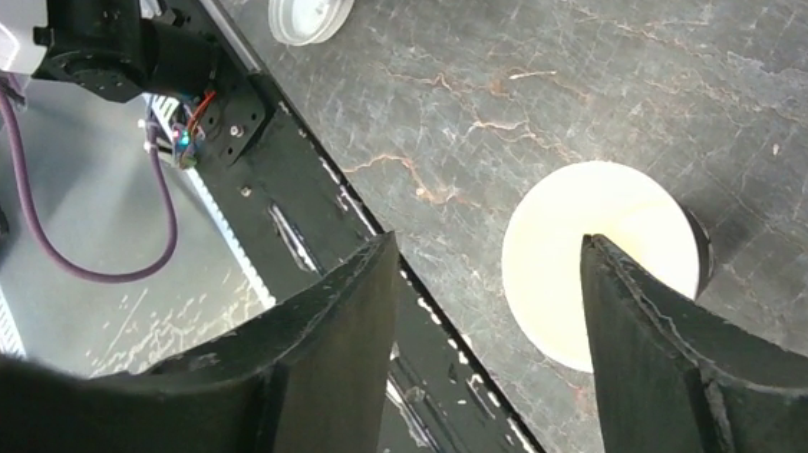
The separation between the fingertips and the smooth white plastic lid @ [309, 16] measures 40.4 centimeters.
